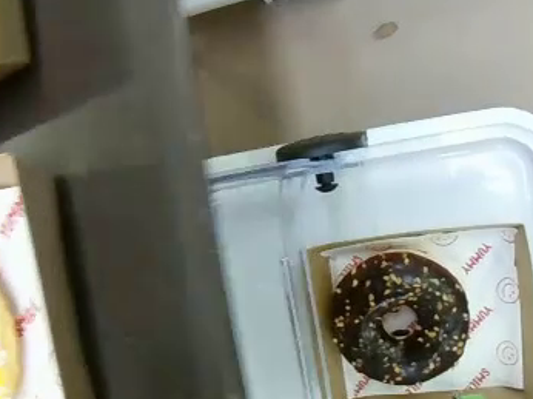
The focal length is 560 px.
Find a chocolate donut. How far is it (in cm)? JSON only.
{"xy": [399, 291], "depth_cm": 34.8}
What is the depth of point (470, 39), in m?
0.343
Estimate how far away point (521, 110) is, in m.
0.343
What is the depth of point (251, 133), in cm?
39.8
